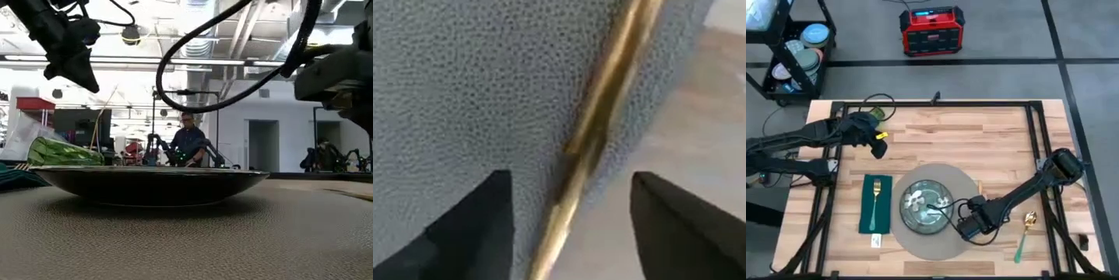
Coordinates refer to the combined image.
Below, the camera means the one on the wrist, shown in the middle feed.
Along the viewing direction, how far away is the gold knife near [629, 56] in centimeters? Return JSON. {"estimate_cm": 11.2}
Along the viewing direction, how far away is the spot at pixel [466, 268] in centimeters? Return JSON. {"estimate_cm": 6.3}
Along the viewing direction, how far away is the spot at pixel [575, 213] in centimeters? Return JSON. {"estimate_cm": 13.3}
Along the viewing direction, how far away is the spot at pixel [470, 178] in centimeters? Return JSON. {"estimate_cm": 12.5}
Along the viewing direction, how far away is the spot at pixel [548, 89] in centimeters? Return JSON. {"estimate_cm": 11.5}
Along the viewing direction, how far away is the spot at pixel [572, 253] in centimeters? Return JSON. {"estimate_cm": 14.0}
